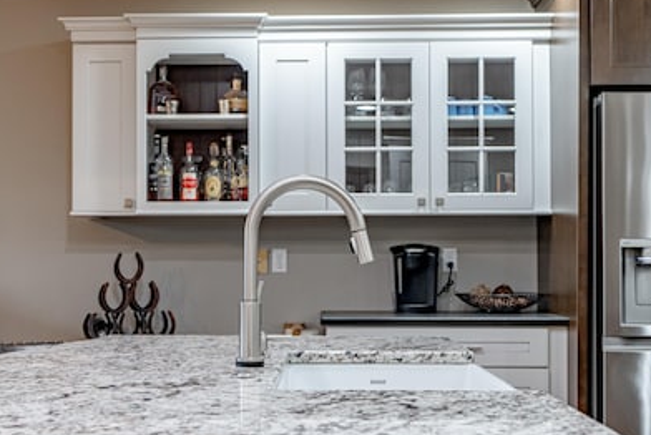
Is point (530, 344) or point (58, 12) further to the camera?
point (58, 12)

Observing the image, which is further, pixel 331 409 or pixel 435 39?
pixel 435 39

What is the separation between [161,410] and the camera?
114 cm

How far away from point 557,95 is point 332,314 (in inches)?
56.0

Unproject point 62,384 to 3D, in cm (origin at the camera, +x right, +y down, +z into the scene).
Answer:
(-43, 28, 138)

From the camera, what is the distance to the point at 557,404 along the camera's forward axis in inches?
47.8

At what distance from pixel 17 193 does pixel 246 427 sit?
3.58m

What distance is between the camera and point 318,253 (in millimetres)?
4202

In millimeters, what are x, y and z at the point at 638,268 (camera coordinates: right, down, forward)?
(1241, 201, 3310)

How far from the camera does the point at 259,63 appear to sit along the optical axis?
391 cm

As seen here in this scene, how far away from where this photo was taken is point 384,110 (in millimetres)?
3898

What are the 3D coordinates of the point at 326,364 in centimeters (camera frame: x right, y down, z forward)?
(0, 32, 181)

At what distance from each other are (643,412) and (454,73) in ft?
5.58

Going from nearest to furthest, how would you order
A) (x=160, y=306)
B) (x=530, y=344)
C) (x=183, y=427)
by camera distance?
(x=183, y=427) < (x=530, y=344) < (x=160, y=306)

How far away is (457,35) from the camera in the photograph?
3.88 m

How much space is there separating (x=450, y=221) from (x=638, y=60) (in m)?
1.21

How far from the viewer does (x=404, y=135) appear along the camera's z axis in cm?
390

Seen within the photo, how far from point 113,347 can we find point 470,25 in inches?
99.1

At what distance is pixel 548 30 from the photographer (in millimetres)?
3859

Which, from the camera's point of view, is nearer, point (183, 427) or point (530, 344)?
point (183, 427)

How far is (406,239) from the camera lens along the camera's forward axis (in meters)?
4.18

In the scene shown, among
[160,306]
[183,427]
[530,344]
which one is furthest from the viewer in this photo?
[160,306]

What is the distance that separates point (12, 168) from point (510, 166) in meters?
2.48
